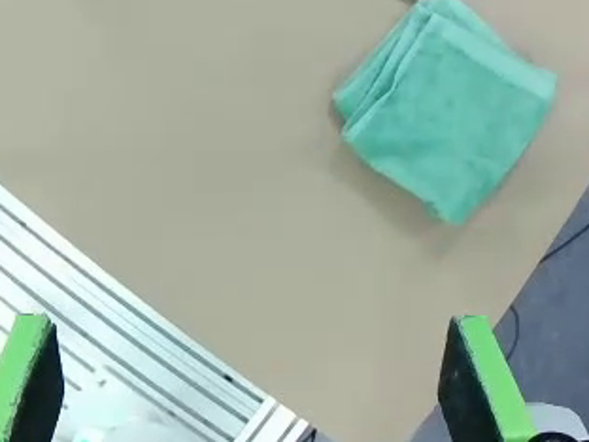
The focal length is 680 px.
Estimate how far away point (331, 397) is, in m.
0.633
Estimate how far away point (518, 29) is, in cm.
67.8
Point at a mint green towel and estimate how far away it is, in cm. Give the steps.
Location: (444, 108)
Edges: (374, 51), (516, 162)
Size in the image = √((516 − 374)² + (162 − 51)²) = 180 px
True size ≈ 17.5 cm
Distance = focal length × true size ÷ size in the image = 680 × 17.5 ÷ 180 = 66.1 cm
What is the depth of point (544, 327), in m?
1.521
